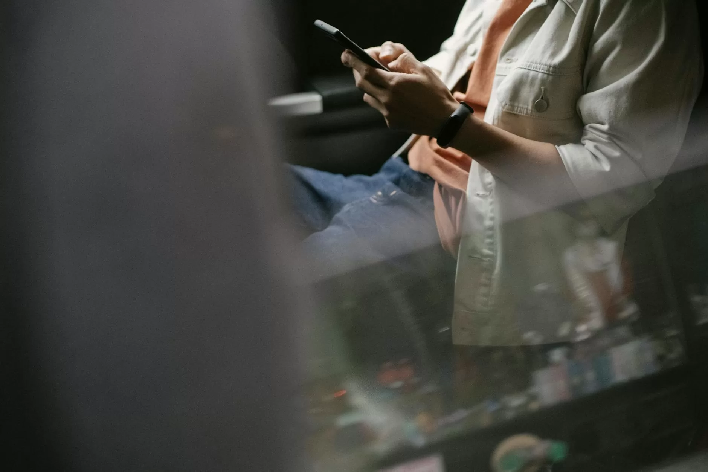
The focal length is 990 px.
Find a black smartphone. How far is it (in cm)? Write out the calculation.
Location: (348, 44)
Endpoints: (315, 20), (389, 71)
Span in the image = √((389 − 315)² + (71 − 20)²) = 90 px
True span ≈ 11.3 cm
Depth = focal length × true span ÷ span in the image = 990 × 11.3 ÷ 90 = 124.3 cm
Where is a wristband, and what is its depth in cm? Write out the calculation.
Location: (454, 125)
Endpoints: (439, 145), (467, 105)
Span in the image = √((467 − 439)² + (145 − 105)²) = 49 px
True span ≈ 6.0 cm
Depth = focal length × true span ÷ span in the image = 990 × 6.0 ÷ 49 = 121.2 cm
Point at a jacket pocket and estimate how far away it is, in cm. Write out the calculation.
Location: (541, 91)
Endpoints: (496, 92), (582, 90)
Span in the image = √((582 − 496)² + (92 − 90)²) = 86 px
True span ≈ 10.3 cm
Depth = focal length × true span ÷ span in the image = 990 × 10.3 ÷ 86 = 118.6 cm
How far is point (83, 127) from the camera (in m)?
0.865
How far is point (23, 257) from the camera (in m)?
0.881
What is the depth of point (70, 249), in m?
0.876
